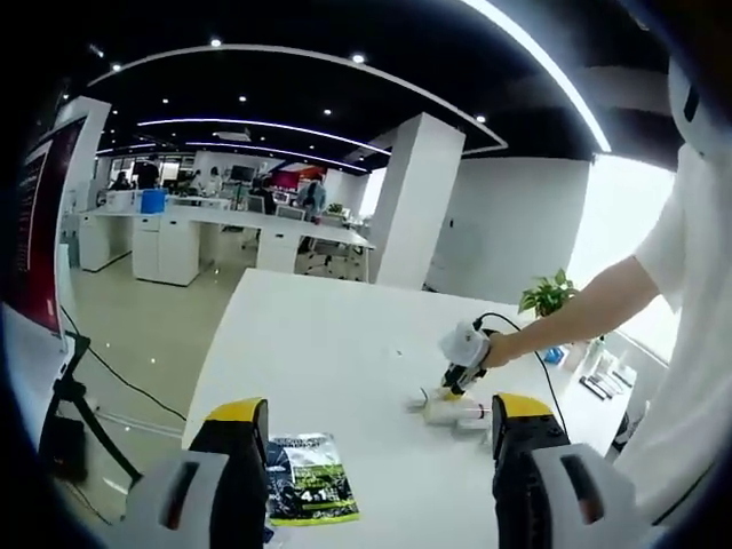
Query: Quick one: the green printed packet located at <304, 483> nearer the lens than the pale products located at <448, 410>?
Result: Yes
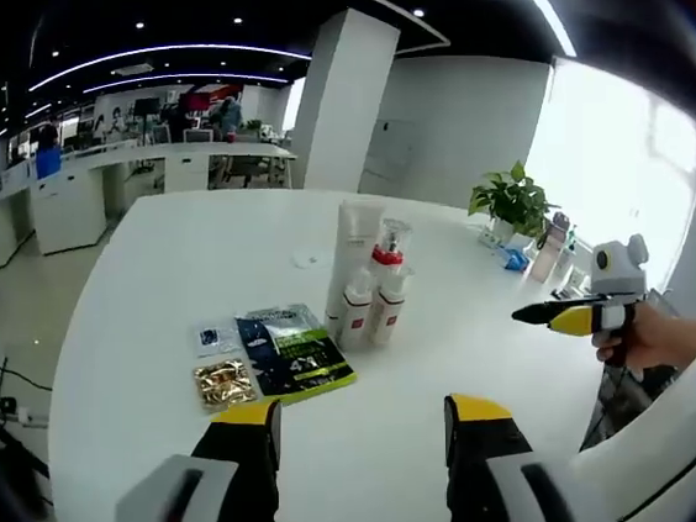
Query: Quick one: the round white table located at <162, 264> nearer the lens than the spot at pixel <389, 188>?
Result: Yes
